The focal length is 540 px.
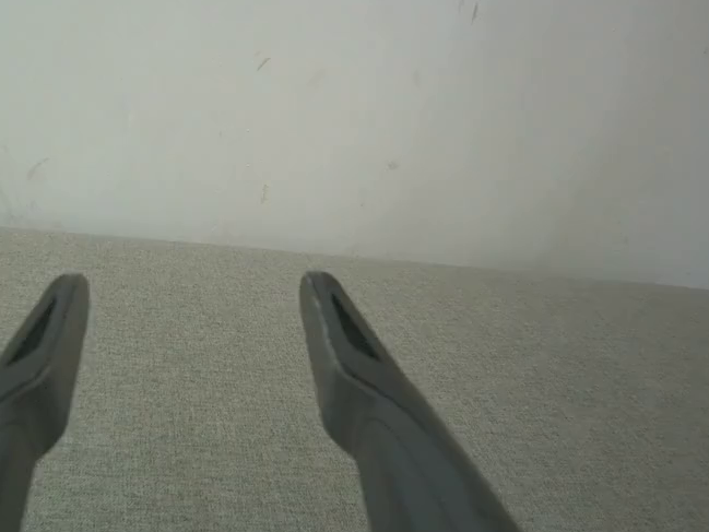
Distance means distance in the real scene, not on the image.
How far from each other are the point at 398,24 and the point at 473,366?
0.31 m

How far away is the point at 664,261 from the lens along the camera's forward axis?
0.76m

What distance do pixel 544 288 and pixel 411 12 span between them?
0.843 ft

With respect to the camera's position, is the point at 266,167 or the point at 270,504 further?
the point at 266,167

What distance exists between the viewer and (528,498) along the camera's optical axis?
272 millimetres

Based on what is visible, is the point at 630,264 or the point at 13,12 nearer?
the point at 13,12

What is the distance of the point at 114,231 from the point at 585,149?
0.50m

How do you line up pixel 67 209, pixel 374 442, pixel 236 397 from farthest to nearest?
1. pixel 67 209
2. pixel 236 397
3. pixel 374 442

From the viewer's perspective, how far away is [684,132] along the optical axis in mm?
646

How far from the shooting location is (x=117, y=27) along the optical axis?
1.340 feet

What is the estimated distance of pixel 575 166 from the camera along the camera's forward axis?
634 millimetres

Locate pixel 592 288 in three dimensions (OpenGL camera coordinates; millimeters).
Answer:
(184, -16, -490)

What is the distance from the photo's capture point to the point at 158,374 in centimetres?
27.0

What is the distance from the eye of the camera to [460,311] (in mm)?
398

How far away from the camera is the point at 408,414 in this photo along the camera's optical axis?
7.5 centimetres

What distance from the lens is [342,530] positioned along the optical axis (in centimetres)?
23.1

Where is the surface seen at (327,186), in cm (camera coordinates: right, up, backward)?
(-2.9, 8.2, -56.1)

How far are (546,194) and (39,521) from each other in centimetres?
58.4

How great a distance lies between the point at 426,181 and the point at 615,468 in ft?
1.14

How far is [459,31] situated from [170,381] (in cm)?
40.7

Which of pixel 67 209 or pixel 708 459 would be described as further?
pixel 67 209

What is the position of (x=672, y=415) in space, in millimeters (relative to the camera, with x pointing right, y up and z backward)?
(171, -81, -352)

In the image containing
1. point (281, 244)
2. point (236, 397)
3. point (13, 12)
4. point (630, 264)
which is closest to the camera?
point (236, 397)
